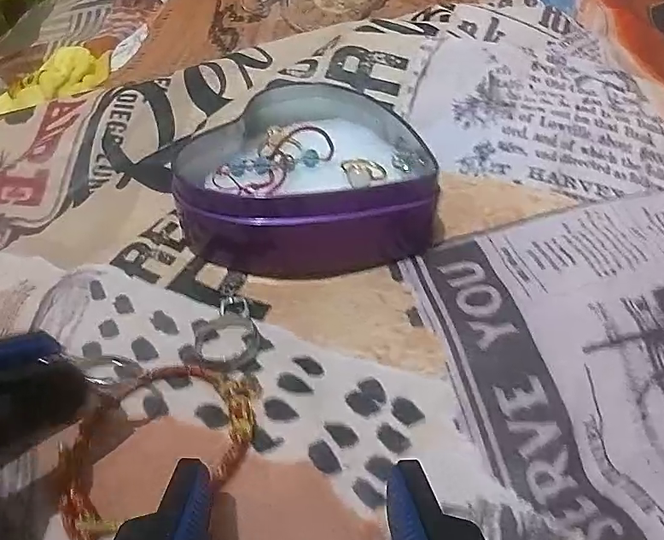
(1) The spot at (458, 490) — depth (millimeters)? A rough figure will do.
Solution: 132 mm.
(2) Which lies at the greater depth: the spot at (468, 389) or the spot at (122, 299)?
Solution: The spot at (122, 299).
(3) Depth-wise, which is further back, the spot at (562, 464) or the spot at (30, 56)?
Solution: The spot at (30, 56).
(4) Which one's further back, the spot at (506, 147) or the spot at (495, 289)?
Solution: The spot at (506, 147).
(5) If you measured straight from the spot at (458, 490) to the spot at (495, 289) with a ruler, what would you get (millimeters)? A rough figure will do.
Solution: 78 mm.
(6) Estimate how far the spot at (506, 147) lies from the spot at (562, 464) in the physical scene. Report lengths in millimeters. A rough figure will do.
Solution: 161 mm.
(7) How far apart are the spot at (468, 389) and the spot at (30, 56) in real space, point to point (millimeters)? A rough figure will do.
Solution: 1070 mm.
